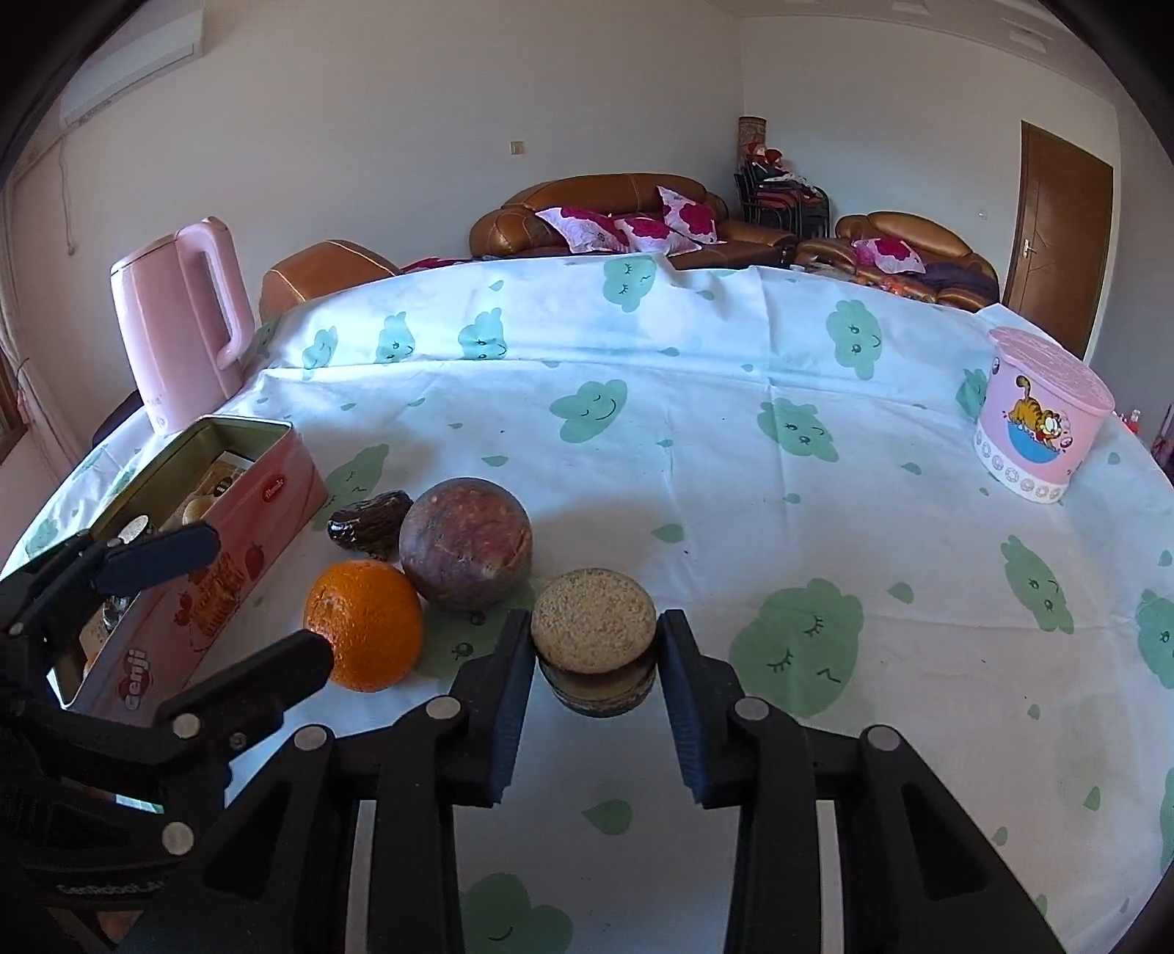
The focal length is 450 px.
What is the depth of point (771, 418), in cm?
25.0
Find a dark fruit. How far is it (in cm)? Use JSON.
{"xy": [467, 541], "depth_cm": 14.4}
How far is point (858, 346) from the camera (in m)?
0.27
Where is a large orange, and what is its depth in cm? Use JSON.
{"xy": [360, 604], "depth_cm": 13.2}
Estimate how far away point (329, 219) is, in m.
1.60
